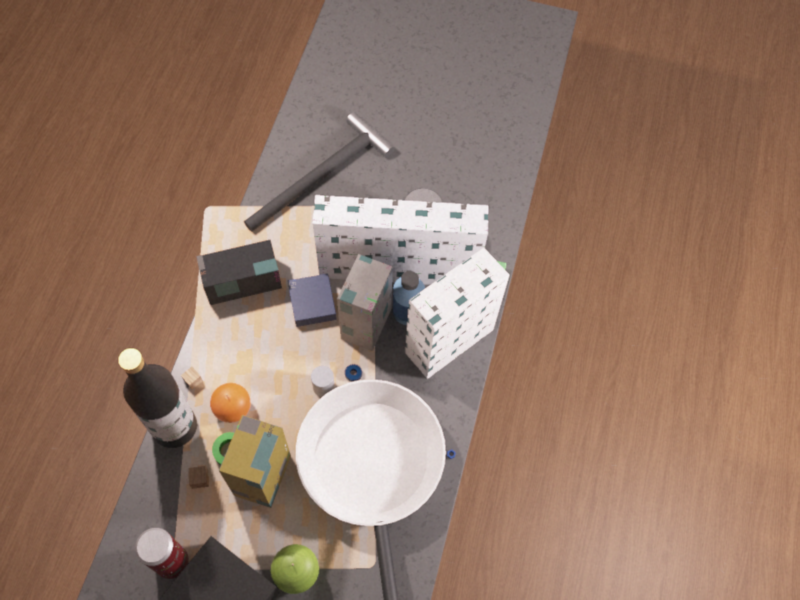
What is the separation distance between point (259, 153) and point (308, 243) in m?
0.904

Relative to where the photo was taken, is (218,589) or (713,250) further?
(713,250)

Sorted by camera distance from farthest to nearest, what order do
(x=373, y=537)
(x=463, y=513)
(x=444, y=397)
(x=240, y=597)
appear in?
1. (x=463, y=513)
2. (x=444, y=397)
3. (x=373, y=537)
4. (x=240, y=597)

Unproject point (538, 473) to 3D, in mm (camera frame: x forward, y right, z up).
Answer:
(2120, 325, -407)

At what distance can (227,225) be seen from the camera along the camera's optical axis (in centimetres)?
167.4

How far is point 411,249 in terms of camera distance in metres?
1.516

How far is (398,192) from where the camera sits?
171.4 cm

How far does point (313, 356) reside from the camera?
1.566 metres

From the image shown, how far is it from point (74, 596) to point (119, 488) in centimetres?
24.7

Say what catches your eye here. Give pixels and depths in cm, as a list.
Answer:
- cube (191, 377): 151.9 cm
- box (239, 272): 155.2 cm

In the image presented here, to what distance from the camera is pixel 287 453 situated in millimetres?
1450

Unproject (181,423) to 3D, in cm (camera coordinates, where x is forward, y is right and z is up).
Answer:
(142.1, -34.3, -19.4)

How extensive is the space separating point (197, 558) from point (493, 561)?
86.6cm

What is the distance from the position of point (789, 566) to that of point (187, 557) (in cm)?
138.3

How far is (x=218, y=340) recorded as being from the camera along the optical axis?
1575 millimetres

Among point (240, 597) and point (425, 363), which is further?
point (425, 363)

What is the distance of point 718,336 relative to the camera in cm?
228.3

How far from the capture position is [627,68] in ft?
8.679
